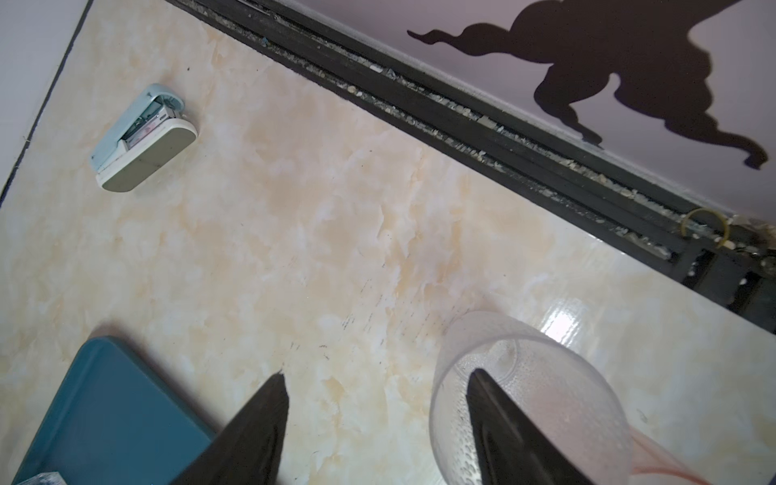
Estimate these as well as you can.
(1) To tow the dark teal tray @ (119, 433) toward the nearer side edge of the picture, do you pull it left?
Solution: Yes
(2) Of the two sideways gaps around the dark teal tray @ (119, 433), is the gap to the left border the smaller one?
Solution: Yes
